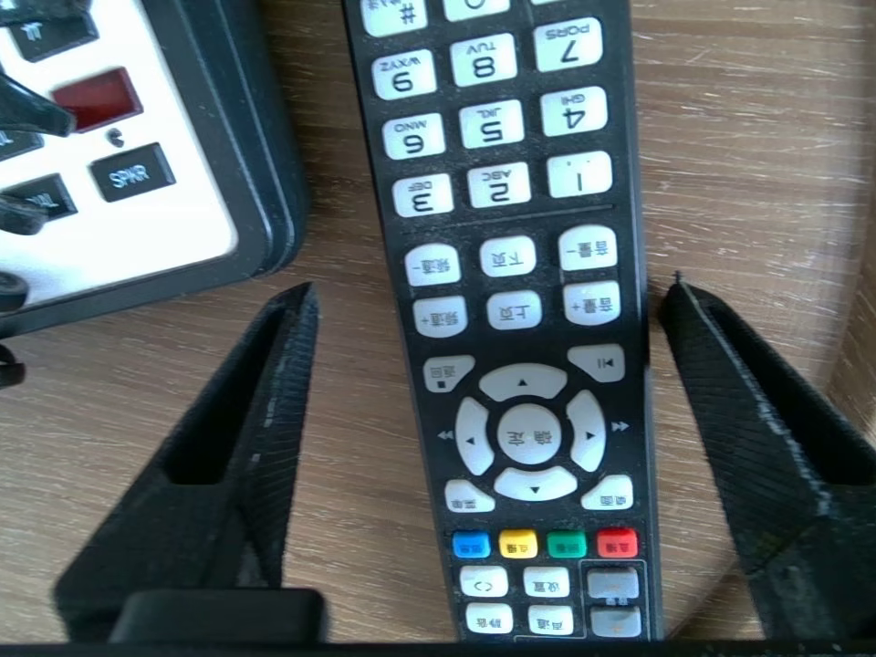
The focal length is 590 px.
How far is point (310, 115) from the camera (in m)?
0.135
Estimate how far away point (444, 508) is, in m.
0.128
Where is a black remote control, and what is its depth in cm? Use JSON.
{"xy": [494, 76], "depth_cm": 9.8}
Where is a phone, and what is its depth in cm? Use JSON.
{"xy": [84, 190], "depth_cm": 11.8}
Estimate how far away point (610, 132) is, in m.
0.098
